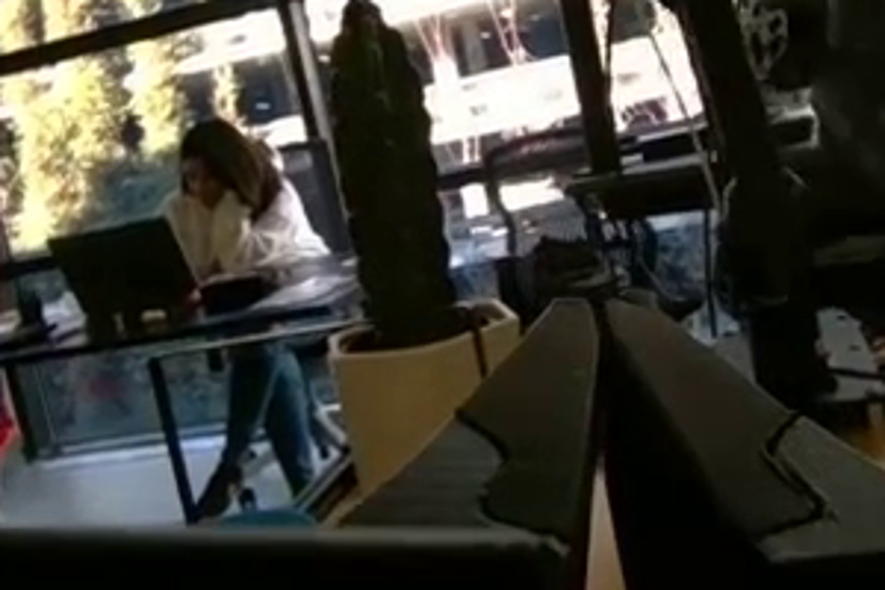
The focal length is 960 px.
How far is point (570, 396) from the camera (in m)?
0.077
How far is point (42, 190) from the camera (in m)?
3.595
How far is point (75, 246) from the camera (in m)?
2.405
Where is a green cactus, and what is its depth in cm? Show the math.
Pixel: (382, 122)
Opposite edges: (342, 178), (435, 166)
Span in the image = √((435 − 342)² + (178 − 166)²) = 94 px
True span ≈ 6.4 cm
Depth = focal length × true span ÷ span in the image = 960 × 6.4 ÷ 94 = 65.4 cm
